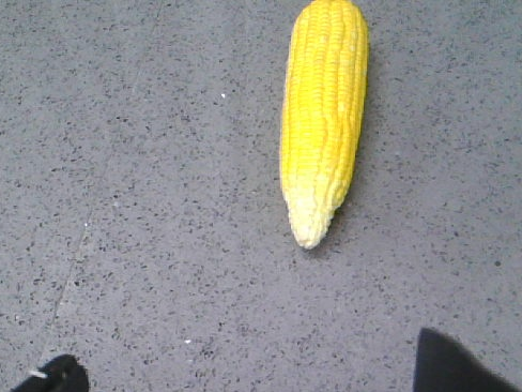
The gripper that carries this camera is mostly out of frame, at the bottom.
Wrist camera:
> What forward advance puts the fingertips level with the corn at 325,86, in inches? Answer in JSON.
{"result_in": 8.8}
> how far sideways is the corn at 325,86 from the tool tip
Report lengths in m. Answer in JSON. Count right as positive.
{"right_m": 0.043}
